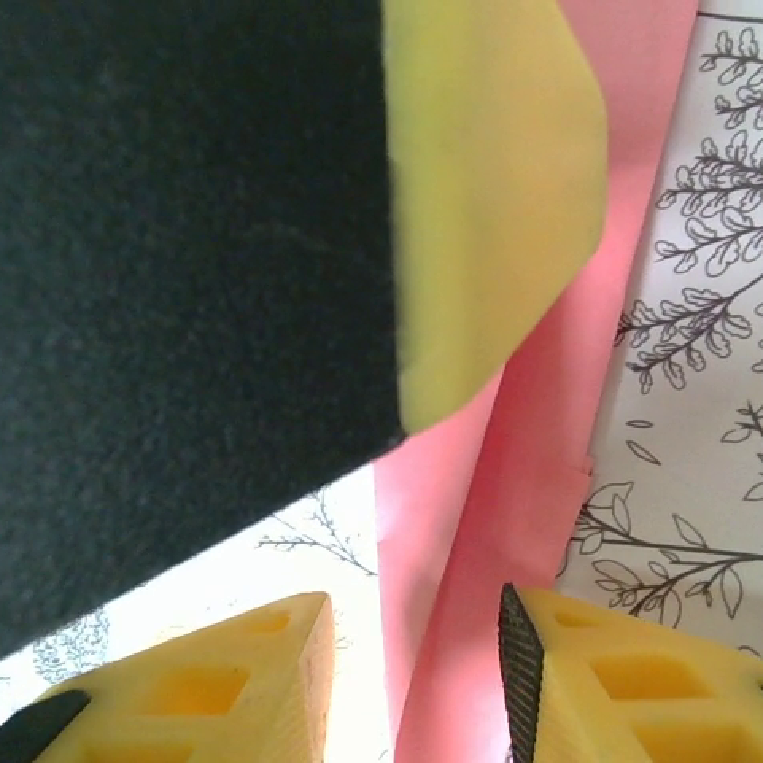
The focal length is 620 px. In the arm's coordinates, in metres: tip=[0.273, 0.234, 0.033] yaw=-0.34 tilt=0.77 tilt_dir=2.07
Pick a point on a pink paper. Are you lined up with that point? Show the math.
Pink paper: pixel (530, 480)
Going straight down, the gripper lands at: (489, 584)
Offset right in the picture ≈ 0.009 m
Offset up in the picture ≈ 0.019 m
Picture right, in the arm's axes = (cos(yaw), sin(yaw)) = (cos(-0.34), sin(-0.34)) = (0.943, -0.333)
Picture up, in the arm's axes = (-sin(yaw), cos(yaw)) = (0.333, 0.943)
Move = offset right * picture right + offset up * picture up = 0.009 * (0.943, -0.333) + 0.019 * (0.333, 0.943) = (0.015, 0.015) m
New position = tip + move = (0.273, 0.234) + (0.015, 0.015) = (0.288, 0.249) m
Distance to move = sqrt(0.015^2 + 0.015^2) = 0.021 m
Lined up (within 0.02 m)? 0.021 >= 0.02, so no
